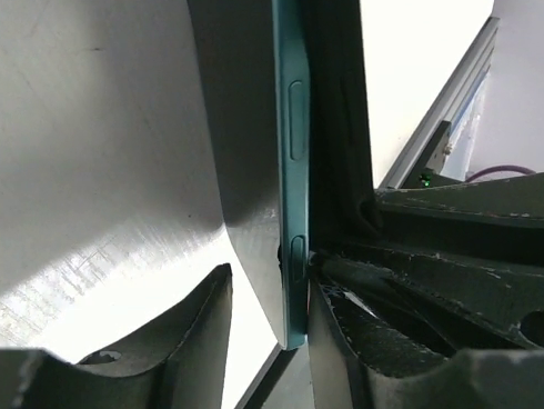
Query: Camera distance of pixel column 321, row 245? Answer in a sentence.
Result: The depth at pixel column 321, row 245 is 0.133 m.
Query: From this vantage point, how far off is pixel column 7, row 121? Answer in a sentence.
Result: The photo places pixel column 7, row 121 at a depth of 0.103 m.
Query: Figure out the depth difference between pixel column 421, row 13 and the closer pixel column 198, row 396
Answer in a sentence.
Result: From the camera, pixel column 421, row 13 is more distant than pixel column 198, row 396 by 0.237 m.
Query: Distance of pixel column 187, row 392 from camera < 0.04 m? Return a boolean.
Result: false
